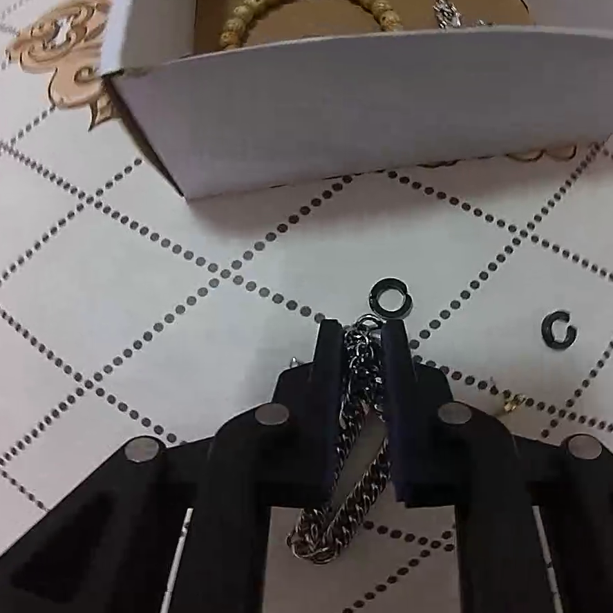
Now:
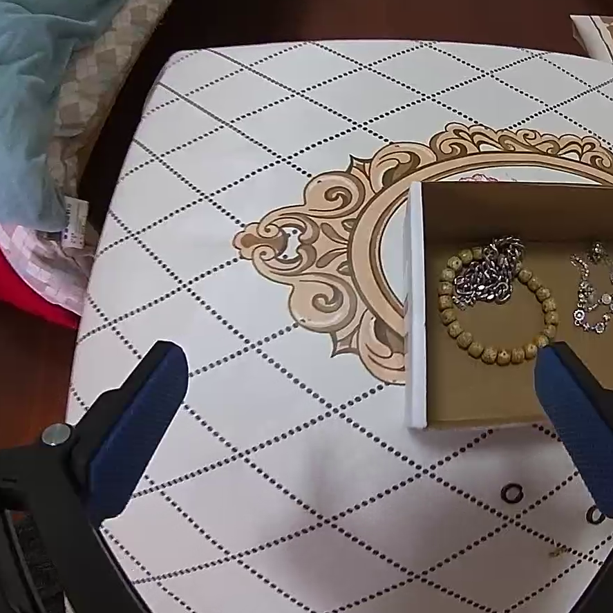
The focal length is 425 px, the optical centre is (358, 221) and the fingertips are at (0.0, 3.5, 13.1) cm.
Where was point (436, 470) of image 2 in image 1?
[242, 270]
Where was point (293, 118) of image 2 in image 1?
out of view
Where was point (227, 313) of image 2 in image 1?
out of view
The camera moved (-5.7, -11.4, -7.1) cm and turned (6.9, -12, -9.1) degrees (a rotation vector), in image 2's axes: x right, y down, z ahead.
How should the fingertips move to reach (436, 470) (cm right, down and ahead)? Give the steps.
Match in image 1: (242, 270)
Lens distortion: too large to triangulate
Estimated depth ~ 21.0 cm
Right of the camera ~ 4.4 cm
Down from the camera ~ 14.3 cm
From the fingertips = (right, down, depth) - fingertips = (4.4, 14.3, 21.0) - (0.0, 3.5, 13.1) = (4.4, 10.8, 7.9) cm
Between the fingers? no
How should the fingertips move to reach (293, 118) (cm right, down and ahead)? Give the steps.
Match in image 1: out of view, so can't triangulate
Estimated depth ~ 32.9 cm
Right of the camera ~ -5.2 cm
Down from the camera ~ -8.2 cm
From the fingertips = (right, down, depth) - fingertips = (-5.2, -8.2, 32.9) - (0.0, 3.5, 13.1) = (-5.2, -11.7, 19.8) cm
Between the fingers? no
